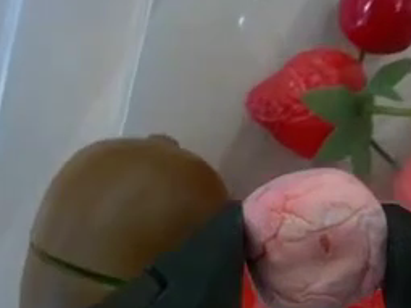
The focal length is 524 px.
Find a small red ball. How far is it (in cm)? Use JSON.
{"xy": [385, 5], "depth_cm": 14.8}
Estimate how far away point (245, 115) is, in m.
0.172
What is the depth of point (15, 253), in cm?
16.9
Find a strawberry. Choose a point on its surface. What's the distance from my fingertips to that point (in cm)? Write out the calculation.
Where the fingertips would meet: at (310, 225), depth ≈ 11.0 cm
Strawberry: at (298, 112), depth ≈ 14.9 cm
Forward = object depth - fingertip depth = 14.9 - 11.0 = 3.9 cm
Right of the fingertips ≈ 0.0 cm
Down from the fingertips ≈ -2.5 cm
Total distance = √(forward² + right² + down²) = √(3.9² + 0.0² + (-2.5)²) = 4.6 cm
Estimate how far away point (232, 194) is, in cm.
17.3
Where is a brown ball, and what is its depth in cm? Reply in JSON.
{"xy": [121, 218], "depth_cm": 12.6}
